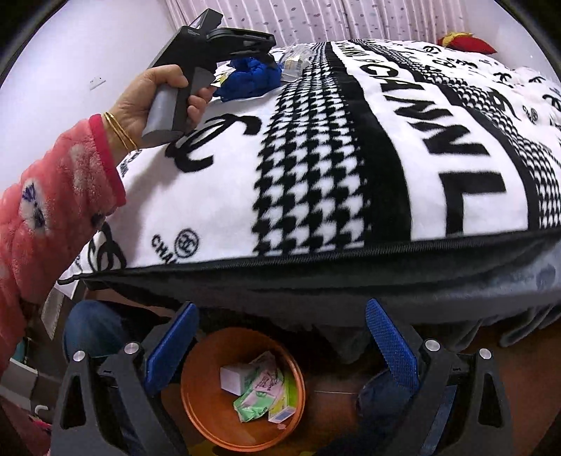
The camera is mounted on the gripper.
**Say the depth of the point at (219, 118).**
I'd say 21.7 centimetres.

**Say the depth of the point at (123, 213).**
I'd say 19.4 centimetres.

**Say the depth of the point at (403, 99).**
I'd say 17.7 centimetres.

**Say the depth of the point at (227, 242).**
I'd say 15.2 centimetres.

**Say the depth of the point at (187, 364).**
I'd say 34.0 centimetres.

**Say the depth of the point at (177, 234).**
I'd say 16.7 centimetres.

